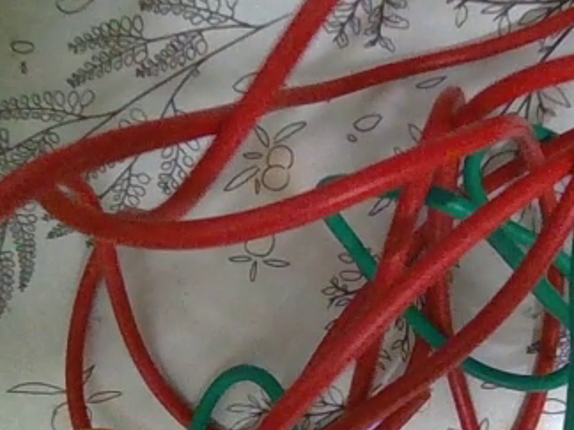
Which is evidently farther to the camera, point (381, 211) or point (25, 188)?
point (381, 211)

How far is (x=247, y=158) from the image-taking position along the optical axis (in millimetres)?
134

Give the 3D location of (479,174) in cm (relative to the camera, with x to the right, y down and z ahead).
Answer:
(3.3, -0.7, 11.6)

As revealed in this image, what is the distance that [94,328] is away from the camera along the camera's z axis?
0.141 m

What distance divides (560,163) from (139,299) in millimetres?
87

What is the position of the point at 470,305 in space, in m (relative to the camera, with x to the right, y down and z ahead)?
(0.035, 0.017, 0.129)

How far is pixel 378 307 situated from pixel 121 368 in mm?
78

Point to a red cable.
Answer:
(381,163)

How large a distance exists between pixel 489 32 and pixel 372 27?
0.072 feet

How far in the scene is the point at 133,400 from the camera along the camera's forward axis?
14.1cm

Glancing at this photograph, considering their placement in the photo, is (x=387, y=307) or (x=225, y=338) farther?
(x=225, y=338)

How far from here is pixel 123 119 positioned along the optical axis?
0.137 metres

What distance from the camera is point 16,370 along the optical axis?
14.4 centimetres

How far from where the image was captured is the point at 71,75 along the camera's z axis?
0.138 metres

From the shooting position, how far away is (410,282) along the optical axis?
0.079 meters

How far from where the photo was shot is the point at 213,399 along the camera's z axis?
5.33 inches

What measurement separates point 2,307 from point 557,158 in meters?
0.111
